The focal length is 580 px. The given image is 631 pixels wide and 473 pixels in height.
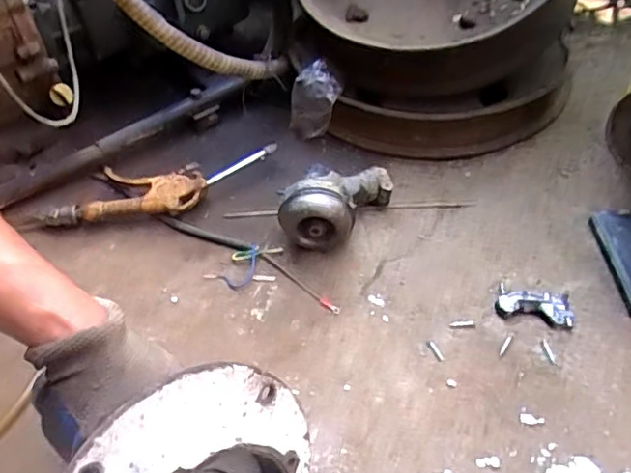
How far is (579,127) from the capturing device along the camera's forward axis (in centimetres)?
70.3

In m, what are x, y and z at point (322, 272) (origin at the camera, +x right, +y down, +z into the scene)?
(0.007, 0.037, 0.595)

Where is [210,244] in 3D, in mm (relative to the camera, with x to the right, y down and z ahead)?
(-114, 9, 625)

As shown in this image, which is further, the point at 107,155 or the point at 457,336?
the point at 107,155

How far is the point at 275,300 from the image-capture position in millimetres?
567

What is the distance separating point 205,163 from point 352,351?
35.0cm

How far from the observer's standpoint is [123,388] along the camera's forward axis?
31.8 cm

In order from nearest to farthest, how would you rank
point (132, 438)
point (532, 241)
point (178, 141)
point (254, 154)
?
point (132, 438), point (532, 241), point (254, 154), point (178, 141)

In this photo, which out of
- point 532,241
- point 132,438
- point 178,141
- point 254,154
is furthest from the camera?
point 178,141

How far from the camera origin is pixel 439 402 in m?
0.485

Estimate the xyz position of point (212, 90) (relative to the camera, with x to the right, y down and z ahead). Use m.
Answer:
(-0.135, -0.190, 0.752)

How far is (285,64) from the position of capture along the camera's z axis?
29.98 inches

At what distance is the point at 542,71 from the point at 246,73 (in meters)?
0.362

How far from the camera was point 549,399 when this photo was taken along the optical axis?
1.575ft

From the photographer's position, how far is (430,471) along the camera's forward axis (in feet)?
1.467

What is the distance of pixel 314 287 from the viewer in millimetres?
580

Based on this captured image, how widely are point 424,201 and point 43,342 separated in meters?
0.433

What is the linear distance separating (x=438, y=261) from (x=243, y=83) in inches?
13.60

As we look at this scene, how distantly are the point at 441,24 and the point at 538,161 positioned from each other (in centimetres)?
19.1

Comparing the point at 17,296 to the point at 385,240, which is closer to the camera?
the point at 17,296

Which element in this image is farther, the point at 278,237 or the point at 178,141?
the point at 178,141

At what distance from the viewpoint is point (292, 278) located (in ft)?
1.936

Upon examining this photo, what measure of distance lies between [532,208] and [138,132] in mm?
481
